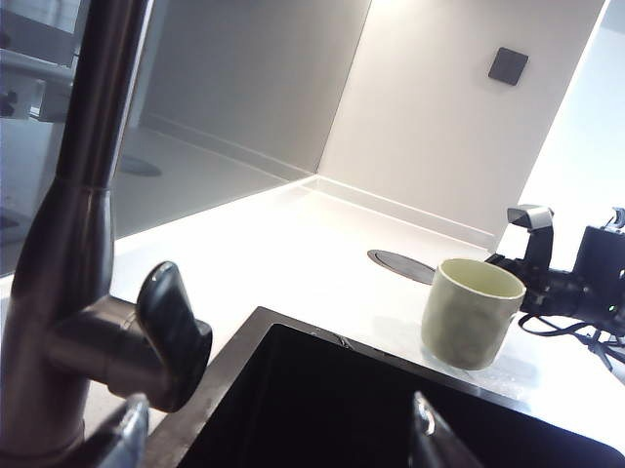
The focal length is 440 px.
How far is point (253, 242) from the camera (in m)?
0.69
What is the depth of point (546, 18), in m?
1.18
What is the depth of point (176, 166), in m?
0.48
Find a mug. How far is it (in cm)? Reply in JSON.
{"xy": [471, 313], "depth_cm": 44.7}
